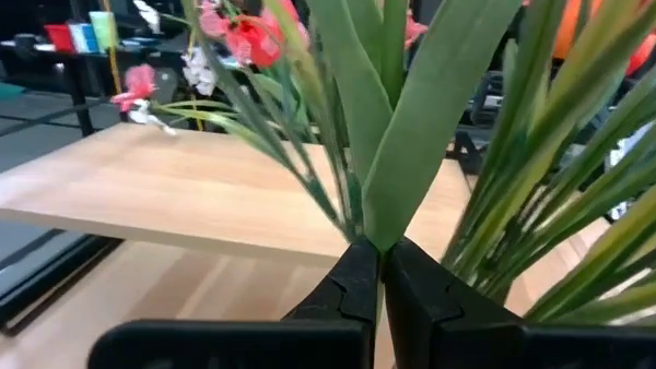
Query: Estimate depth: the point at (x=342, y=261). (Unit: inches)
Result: 3.3 inches
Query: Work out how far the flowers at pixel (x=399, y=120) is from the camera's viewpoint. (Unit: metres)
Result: 0.092 metres
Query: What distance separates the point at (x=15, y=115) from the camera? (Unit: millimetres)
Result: 3259 millimetres
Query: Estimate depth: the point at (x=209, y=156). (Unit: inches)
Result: 14.2 inches
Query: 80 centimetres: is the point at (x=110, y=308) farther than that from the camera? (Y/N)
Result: N
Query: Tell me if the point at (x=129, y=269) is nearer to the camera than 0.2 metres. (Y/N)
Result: N
